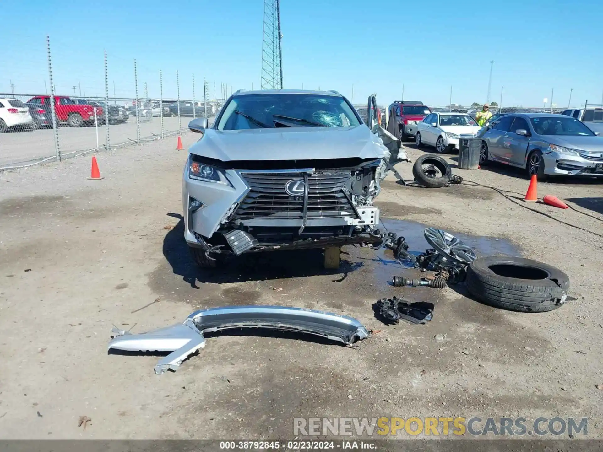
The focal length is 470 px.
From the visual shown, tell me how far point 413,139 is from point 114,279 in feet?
69.1

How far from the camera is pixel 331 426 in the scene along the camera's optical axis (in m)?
2.76

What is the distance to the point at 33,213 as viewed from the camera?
771cm

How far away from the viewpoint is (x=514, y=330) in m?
3.93

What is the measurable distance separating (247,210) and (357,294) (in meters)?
1.41

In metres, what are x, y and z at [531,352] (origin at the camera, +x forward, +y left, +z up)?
(3.60, -1.78, -0.97)

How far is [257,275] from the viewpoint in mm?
5152

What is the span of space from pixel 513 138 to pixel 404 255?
9.05m

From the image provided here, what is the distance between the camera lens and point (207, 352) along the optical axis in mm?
3576

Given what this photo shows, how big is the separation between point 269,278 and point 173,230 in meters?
2.43

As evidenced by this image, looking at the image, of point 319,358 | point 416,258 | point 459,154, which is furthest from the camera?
point 459,154

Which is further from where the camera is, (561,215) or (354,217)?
(561,215)

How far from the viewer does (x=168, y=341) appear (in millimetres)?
3506

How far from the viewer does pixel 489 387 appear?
3141 millimetres

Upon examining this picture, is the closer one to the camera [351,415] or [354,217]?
[351,415]

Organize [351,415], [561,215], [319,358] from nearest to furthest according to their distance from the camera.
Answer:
[351,415] < [319,358] < [561,215]

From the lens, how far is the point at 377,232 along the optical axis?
14.9 ft

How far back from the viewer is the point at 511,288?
13.9ft

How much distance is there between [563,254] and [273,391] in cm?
465

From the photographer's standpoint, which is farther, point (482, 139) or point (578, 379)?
point (482, 139)

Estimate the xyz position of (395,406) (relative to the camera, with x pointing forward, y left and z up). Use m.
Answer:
(2.92, -0.59, -1.14)

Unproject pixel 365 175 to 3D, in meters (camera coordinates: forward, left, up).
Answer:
(4.60, -0.63, 0.49)

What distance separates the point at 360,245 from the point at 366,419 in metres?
2.08
